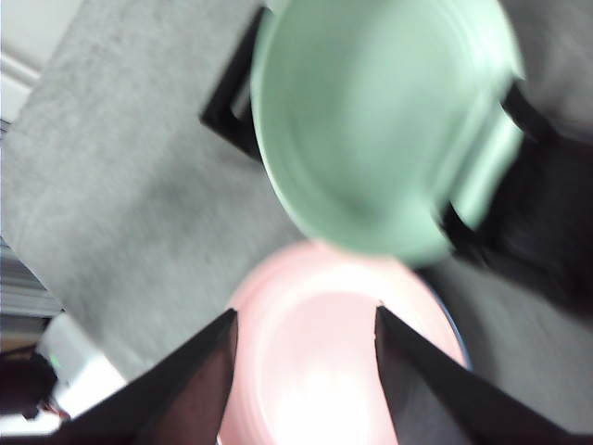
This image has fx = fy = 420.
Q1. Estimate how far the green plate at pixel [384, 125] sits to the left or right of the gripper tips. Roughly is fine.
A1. Approximately 6 centimeters to the right.

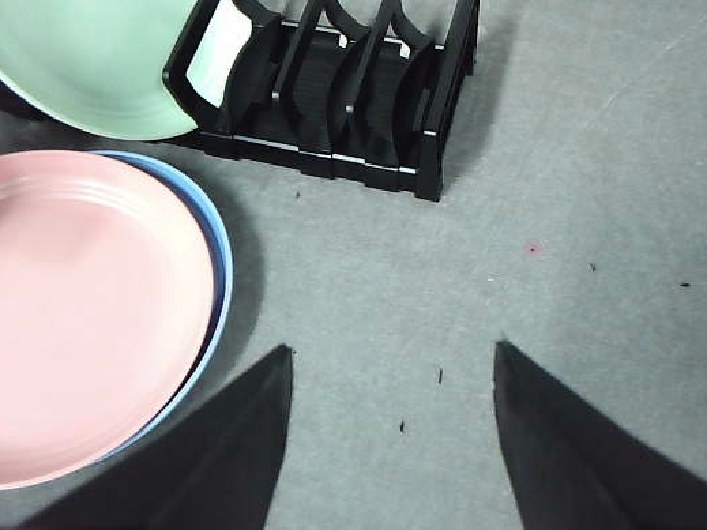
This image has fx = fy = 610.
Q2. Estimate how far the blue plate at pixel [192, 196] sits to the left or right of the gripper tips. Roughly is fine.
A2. Approximately 12 centimeters to the left.

